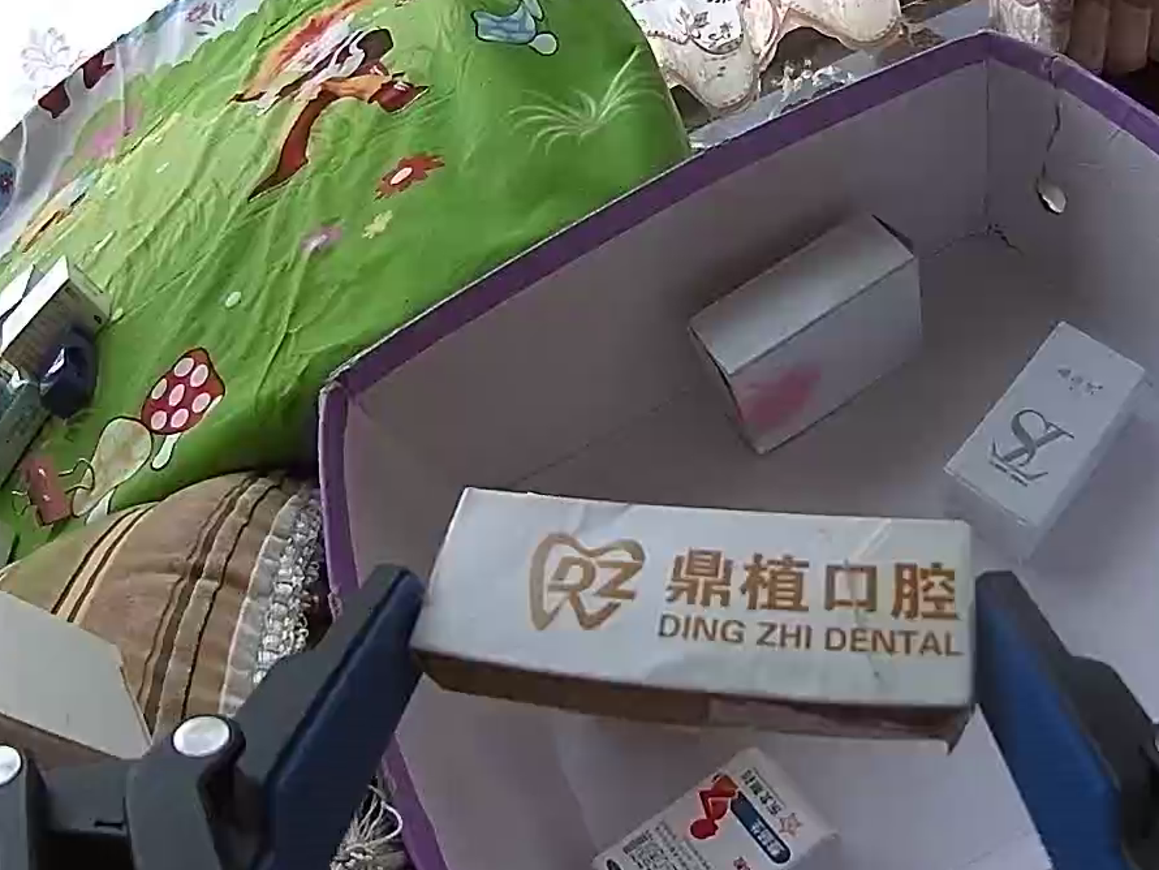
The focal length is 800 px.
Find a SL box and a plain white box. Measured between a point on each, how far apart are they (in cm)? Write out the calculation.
SL box: pixel (1050, 447), depth ~ 26.8 cm
Plain white box: pixel (802, 330), depth ~ 29.2 cm
Difference across the image ~ 9.8 cm
Depth difference = 29.2 - 26.8 = 2.4 cm
Distance = sqrt(difference across the image**2 + depth difference**2) = sqrt(9.8**2 + 2.4**2) = 10.1 cm
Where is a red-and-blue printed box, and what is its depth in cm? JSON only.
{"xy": [724, 864], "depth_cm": 21.2}
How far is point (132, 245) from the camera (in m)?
0.430
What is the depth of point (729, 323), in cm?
30.1
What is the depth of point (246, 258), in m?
0.364
